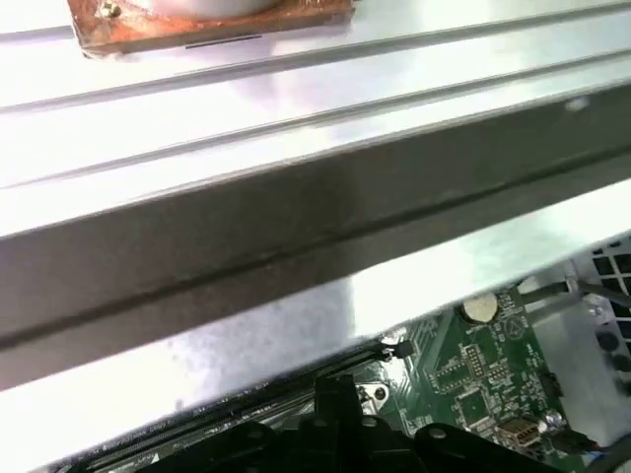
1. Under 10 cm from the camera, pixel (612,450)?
no
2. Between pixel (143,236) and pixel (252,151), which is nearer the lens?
pixel (143,236)
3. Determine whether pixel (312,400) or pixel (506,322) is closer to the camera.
pixel (312,400)
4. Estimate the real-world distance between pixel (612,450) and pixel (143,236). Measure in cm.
23.2 cm
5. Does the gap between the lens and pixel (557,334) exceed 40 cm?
no
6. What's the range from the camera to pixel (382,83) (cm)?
23.9 cm
